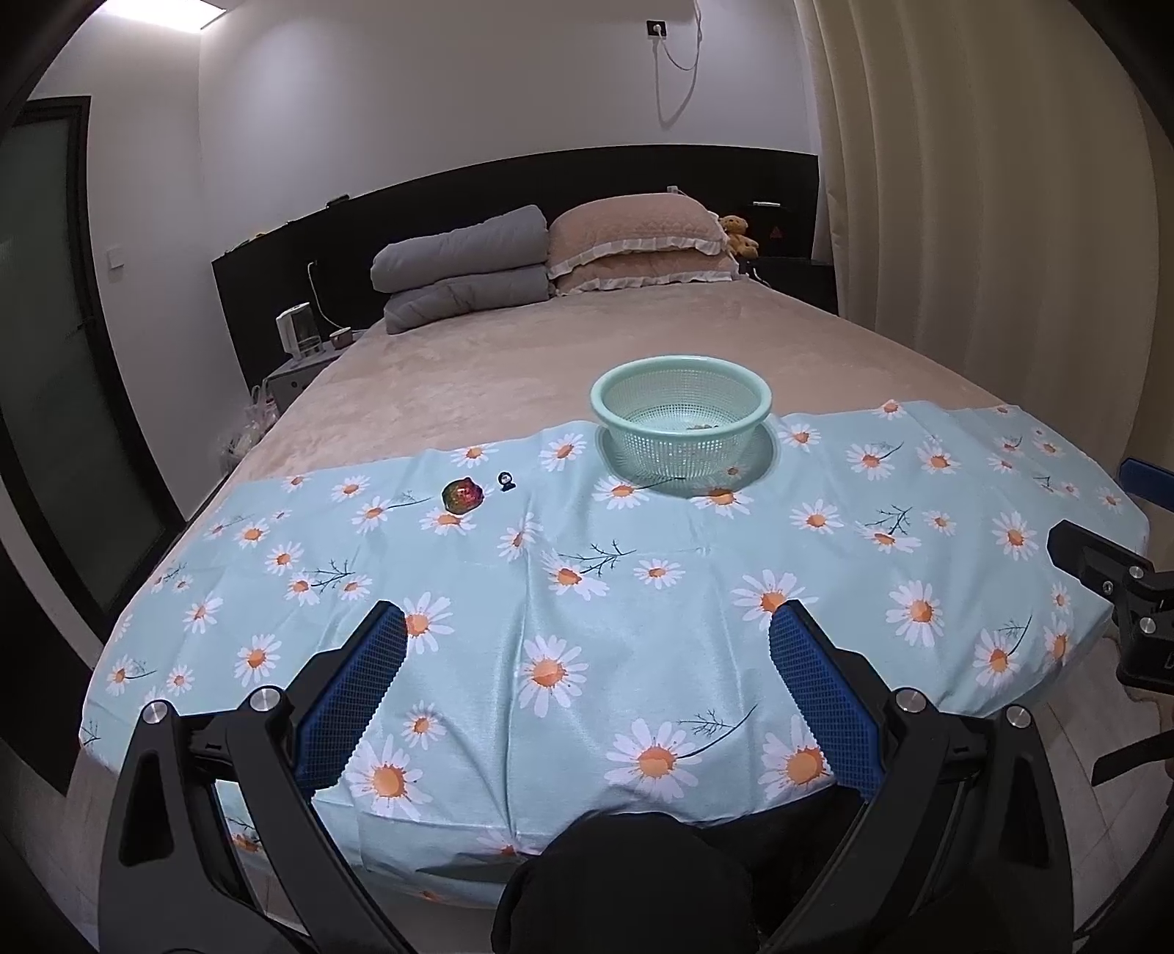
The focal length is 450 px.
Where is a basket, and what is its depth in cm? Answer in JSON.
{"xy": [679, 415], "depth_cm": 59.7}
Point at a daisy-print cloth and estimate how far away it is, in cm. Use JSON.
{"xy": [588, 614], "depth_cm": 34.0}
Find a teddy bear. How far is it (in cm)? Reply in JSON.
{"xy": [743, 246], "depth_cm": 167.6}
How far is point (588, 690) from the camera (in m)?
0.285
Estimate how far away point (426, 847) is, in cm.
21.4
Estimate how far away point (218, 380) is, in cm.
164.8
